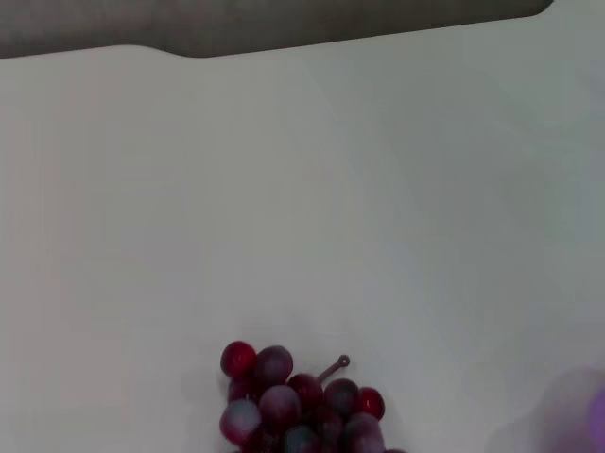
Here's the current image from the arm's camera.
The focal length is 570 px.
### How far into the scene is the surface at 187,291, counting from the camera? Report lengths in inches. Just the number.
13.4

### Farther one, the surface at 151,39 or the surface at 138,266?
surface at 151,39

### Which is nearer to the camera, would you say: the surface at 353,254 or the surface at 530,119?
surface at 353,254

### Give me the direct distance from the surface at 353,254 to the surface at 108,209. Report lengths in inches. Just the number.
6.2

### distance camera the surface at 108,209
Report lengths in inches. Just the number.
14.4

